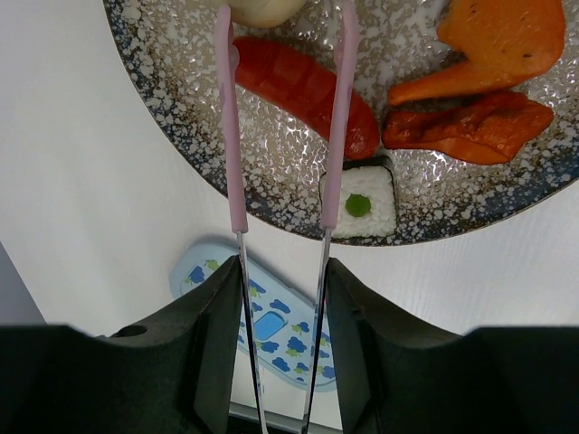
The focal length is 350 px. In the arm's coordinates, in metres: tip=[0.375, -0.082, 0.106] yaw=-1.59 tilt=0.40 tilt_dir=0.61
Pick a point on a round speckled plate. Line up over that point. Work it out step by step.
Round speckled plate: at (449, 198)
Going straight down, the gripper lands at: (321, 182)
Gap right in the picture ≈ 0.075 m
Gap up in the picture ≈ 0.001 m
Picture right, in the arm's axes = (cos(yaw), sin(yaw)) = (cos(-1.59), sin(-1.59)) = (-0.019, -1.000)
Picture up, in the arm's axes = (-sin(yaw), cos(yaw)) = (1.000, -0.019)
Move = gap right × picture right + gap up × picture up = 0.075 × (-0.019, -1.000) + 0.001 × (1.000, -0.019) = (0.000, -0.075) m
New position = tip + move = (0.375, -0.082) + (0.000, -0.075) = (0.375, -0.157) m
Distance to move = √(0.000² + (-0.075)²) = 0.075 m
Lined up before the move (within 0.02 m)? 0.075 ≥ 0.02, so no
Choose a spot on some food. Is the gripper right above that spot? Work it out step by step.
Food: at (511, 41)
Going straight down, the gripper lands at: (321, 182)
Gap right in the picture ≈ 0.077 m
Gap up in the picture ≈ 0.085 m
Picture right, in the arm's axes = (cos(yaw), sin(yaw)) = (cos(-1.59), sin(-1.59)) = (-0.019, -1.000)
Picture up, in the arm's axes = (-sin(yaw), cos(yaw)) = (1.000, -0.019)
Move = gap right × picture right + gap up × picture up = 0.077 × (-0.019, -1.000) + 0.085 × (1.000, -0.019) = (0.084, -0.079) m
New position = tip + move = (0.375, -0.082) + (0.084, -0.079) = (0.459, -0.161) m
Distance to move = √(0.084² + (-0.079)²) = 0.115 m
Lined up (within 0.02 m)? 0.115 ≥ 0.02, so no
